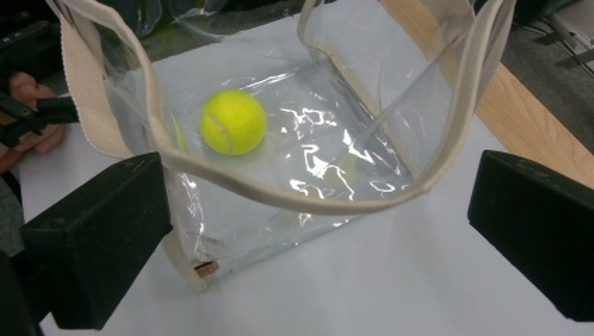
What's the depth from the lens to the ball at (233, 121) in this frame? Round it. Looks like 12 inches.
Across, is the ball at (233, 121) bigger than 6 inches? no
